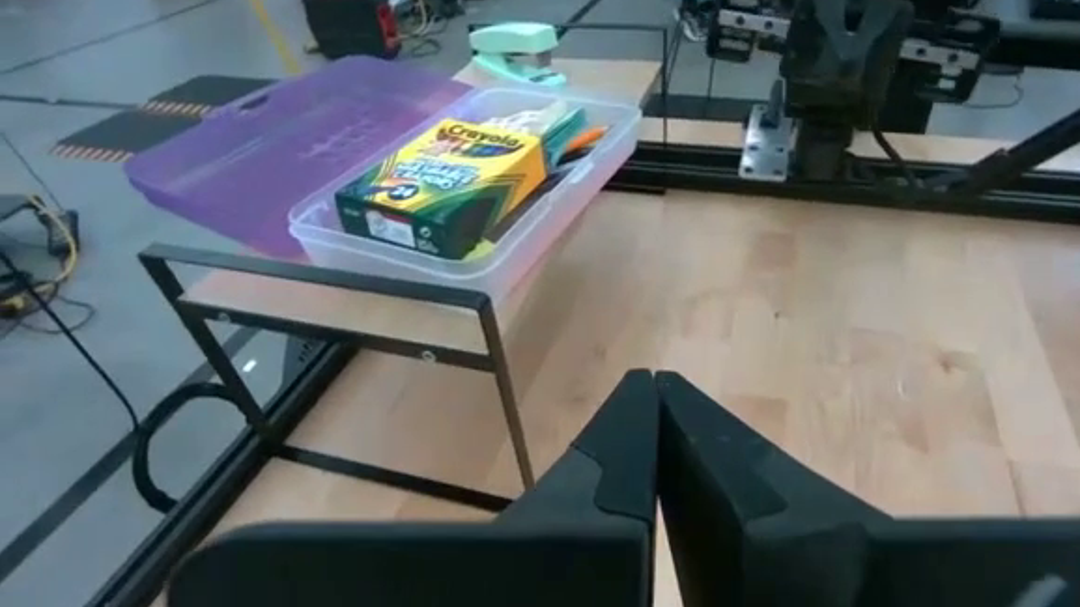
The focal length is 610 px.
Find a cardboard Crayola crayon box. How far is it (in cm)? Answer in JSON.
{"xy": [432, 202], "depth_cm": 30.5}
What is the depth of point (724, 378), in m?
0.46
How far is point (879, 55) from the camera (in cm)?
40.7
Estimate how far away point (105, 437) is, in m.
1.54
